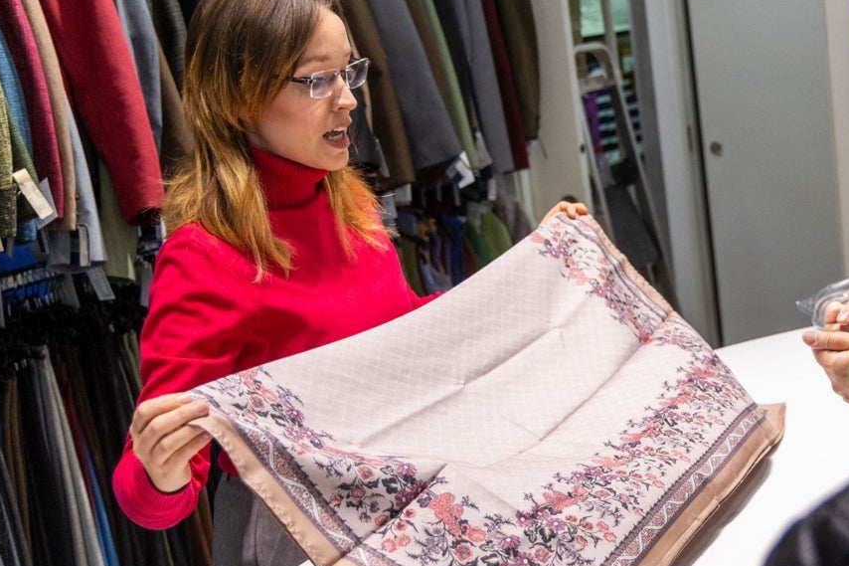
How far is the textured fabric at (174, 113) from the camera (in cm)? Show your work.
Edge pixels: (163, 49), (165, 175)
Physical span ~ 30.9 cm
Span in pixels = sqrt((165 - 163)**2 + (175 - 49)**2) = 126 px
Focal length ~ 1120 px
Distance = focal length * physical span / span in pixels = 1120 * 30.9 / 126 = 274.7 cm
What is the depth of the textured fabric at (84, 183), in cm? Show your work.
Edge pixels: (67, 106), (98, 263)
Physical span ~ 36.0 cm
Span in pixels = sqrt((98 - 67)**2 + (263 - 106)**2) = 160 px
Distance = focal length * physical span / span in pixels = 1120 * 36.0 / 160 = 252.0 cm
